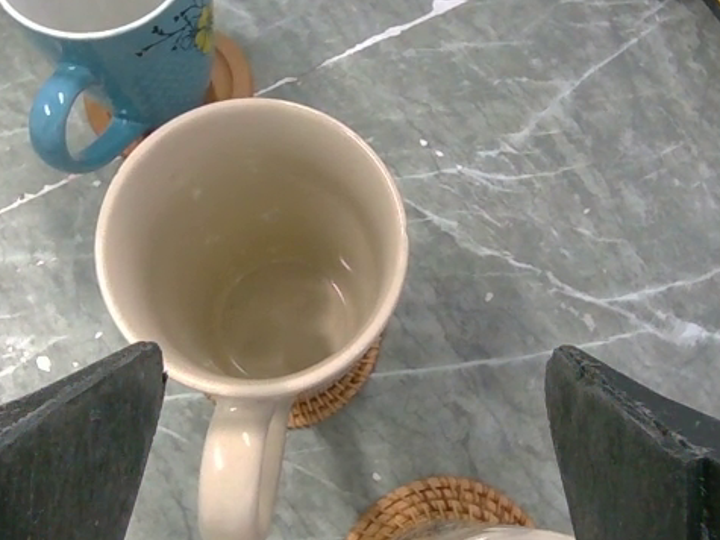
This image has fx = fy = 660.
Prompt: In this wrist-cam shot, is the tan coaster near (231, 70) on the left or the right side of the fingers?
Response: left

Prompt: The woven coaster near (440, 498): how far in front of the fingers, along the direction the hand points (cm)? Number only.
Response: 4.1

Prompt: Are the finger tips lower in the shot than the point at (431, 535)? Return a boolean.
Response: false

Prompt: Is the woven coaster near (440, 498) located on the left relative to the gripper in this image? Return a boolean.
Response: false

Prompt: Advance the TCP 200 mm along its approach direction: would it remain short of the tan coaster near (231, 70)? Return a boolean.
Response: true

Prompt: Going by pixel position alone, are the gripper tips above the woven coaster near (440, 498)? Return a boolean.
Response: true

